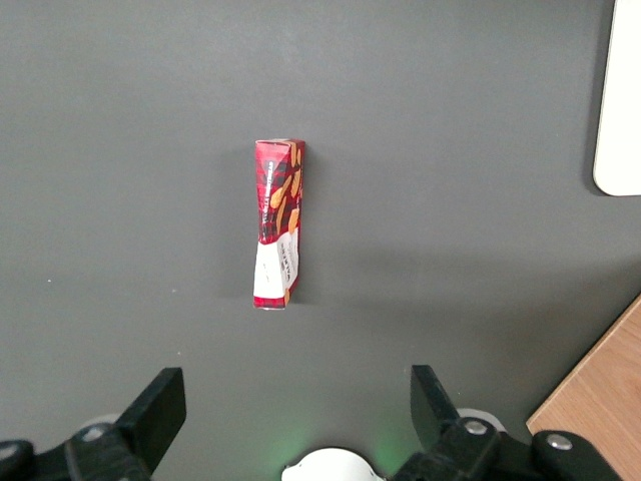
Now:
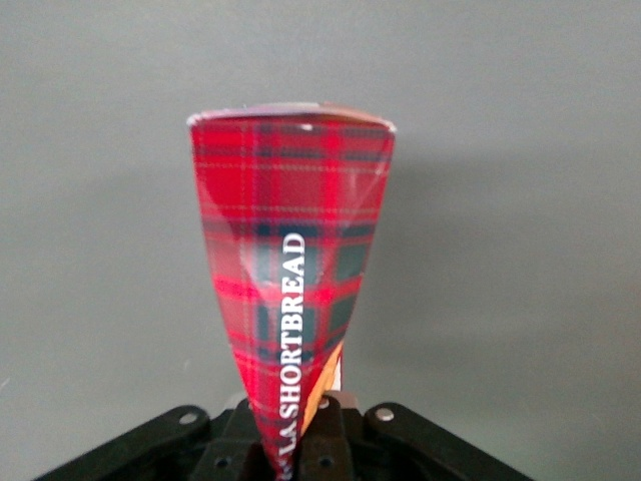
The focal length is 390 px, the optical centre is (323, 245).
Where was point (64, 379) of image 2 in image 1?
[89, 287]
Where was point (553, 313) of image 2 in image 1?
[426, 301]
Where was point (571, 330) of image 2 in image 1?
[438, 316]
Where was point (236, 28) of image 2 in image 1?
[248, 84]
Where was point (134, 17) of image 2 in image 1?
[192, 69]
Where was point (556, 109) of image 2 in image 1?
[430, 163]
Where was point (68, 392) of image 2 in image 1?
[89, 298]
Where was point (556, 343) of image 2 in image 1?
[428, 325]
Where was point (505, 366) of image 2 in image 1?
[391, 336]
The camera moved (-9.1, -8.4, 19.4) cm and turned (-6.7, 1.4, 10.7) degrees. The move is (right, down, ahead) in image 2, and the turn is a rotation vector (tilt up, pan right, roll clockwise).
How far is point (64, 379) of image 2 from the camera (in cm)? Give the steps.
In image 1: (89, 287)
Lens distortion: small
With the camera's turn undone = (89, 287) rotated by (6.7, -1.4, -10.7) degrees = (87, 285)
Parallax in y = 285 − 379 = -94 px
Pixels from centre = 285 − 245 = 40 px
Depth = (focal length × move down − pixels from centre × move ahead) ÷ parallax = (390 × (-8.4) − 40 × 19.4) ÷ (-94) = (-3276 − 776) ÷ (-94) = -4052 ÷ (-94) = 43.1 cm
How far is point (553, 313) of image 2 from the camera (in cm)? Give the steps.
In image 1: (426, 301)
Lens distortion: small
With the camera's turn undone = (426, 301) rotated by (6.7, -1.4, -10.7) degrees = (419, 236)
Parallax in x = 419 − 553 = -134 px
Pixels from centre = 419 − 323 = 96 px
Depth = (focal length × move right − pixels from centre × move ahead) ÷ parallax = (390 × (-9.1) − 96 × 19.4) ÷ (-134) = (-3549 − 1862.4) ÷ (-134) = -5411.4 ÷ (-134) = 40.4 cm
